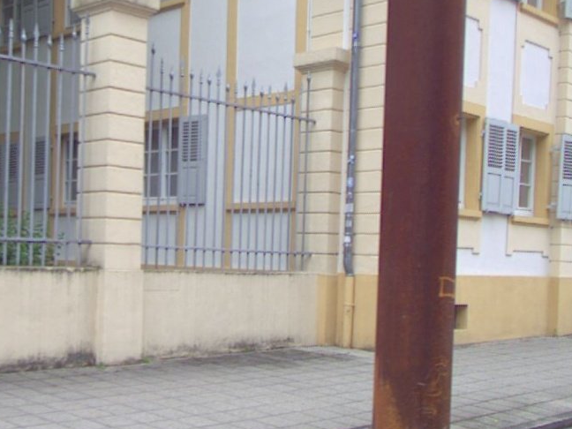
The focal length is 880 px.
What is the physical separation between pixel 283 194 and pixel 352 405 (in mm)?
5249

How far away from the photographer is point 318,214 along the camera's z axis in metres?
11.9

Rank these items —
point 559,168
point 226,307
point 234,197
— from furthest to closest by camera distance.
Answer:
point 559,168, point 234,197, point 226,307

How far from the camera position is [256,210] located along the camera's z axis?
12954 millimetres

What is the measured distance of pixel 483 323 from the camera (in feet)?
45.0

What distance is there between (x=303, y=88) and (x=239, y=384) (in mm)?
5065

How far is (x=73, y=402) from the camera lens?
269 inches

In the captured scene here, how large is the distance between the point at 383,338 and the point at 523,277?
9.07m

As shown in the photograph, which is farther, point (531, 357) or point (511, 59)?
point (511, 59)

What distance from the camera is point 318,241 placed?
11.9 meters

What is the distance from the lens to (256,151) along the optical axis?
1299cm

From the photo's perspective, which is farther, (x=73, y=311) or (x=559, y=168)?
(x=559, y=168)

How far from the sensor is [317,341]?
1174cm

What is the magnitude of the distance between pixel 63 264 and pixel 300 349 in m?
3.52

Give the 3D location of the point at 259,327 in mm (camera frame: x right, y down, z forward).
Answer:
(-351, 1348, 10942)

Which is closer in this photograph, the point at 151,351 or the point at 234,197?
the point at 151,351

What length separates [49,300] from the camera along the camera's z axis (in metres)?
8.42

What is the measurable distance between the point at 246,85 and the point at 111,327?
17.3 feet

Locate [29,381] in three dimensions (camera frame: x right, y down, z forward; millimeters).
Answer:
(-2294, 1447, 7561)

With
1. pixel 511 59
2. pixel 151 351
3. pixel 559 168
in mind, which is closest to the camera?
pixel 151 351

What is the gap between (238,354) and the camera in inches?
402

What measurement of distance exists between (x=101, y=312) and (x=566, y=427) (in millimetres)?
4399

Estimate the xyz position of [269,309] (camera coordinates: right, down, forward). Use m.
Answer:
(-0.23, 1.15, 11.09)
